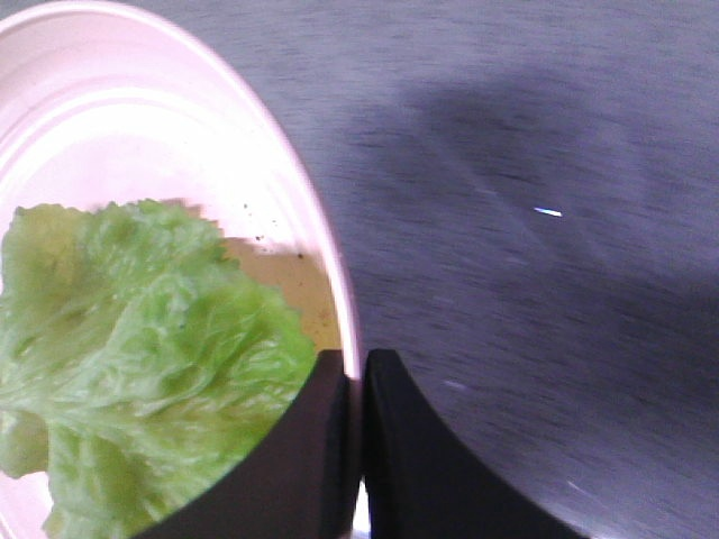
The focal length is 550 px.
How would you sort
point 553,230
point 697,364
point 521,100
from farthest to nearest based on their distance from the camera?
point 521,100 → point 553,230 → point 697,364

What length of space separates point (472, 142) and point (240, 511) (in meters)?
0.252

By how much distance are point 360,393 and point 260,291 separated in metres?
0.048

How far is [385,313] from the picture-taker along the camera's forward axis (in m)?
0.284

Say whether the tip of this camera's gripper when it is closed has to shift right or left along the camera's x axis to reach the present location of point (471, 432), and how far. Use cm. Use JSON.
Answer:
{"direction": "right", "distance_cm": 4.9}

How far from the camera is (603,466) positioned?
0.218 metres

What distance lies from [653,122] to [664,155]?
16mm

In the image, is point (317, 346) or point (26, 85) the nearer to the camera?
point (317, 346)

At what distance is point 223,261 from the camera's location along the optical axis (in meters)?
0.146

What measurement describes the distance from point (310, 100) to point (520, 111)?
13.4cm

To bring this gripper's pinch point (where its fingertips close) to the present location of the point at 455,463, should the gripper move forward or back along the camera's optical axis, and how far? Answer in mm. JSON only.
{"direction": "back", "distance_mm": 45}

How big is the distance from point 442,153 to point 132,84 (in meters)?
0.178

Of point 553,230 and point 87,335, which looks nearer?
point 87,335

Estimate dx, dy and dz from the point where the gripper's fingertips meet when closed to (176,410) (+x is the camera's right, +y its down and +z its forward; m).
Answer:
(-0.044, 0.008, 0.016)

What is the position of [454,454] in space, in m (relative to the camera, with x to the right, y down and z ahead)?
(0.013, 0.028, 0.078)

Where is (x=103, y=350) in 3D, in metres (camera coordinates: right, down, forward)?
(-0.066, 0.025, 0.144)

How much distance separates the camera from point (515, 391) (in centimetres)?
24.2

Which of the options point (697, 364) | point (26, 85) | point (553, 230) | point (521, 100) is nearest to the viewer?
point (26, 85)

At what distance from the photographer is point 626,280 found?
23.2cm

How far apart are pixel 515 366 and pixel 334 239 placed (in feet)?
0.492

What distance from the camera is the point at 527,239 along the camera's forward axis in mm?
258

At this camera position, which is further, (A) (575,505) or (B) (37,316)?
(A) (575,505)

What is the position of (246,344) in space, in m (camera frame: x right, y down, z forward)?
(-0.028, 0.022, 0.137)

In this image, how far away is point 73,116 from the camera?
0.164 metres

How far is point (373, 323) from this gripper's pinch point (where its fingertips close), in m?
0.165

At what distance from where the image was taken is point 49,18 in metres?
0.142

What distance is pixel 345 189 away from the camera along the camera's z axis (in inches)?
12.57
